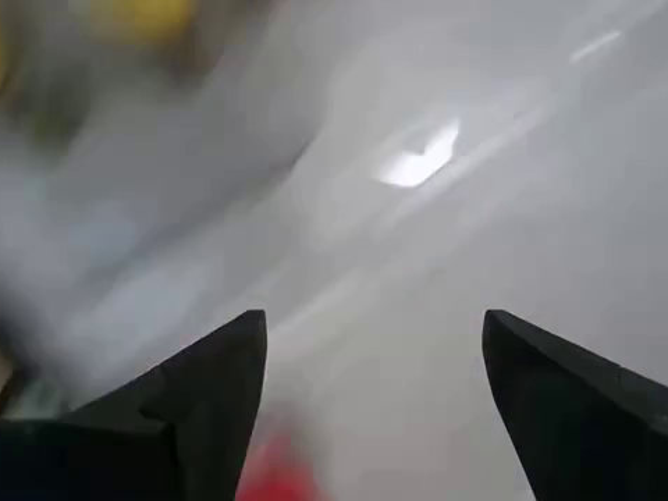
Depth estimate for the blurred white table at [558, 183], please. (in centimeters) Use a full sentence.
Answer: Measured from the camera, the blurred white table at [558, 183] is 35.4 centimeters away.
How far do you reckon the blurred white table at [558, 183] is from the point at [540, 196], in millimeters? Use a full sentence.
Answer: The estimated distance from the point at [540, 196] to the blurred white table at [558, 183] is 19 millimeters.
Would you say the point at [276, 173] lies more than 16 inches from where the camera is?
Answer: nope
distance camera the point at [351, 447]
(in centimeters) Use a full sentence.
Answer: In this image, the depth of the point at [351, 447] is roughly 34.2 centimeters.
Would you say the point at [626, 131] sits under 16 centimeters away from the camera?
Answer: nope
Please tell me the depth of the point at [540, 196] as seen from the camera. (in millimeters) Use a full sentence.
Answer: The point at [540, 196] appears at a camera distance of 352 millimeters.
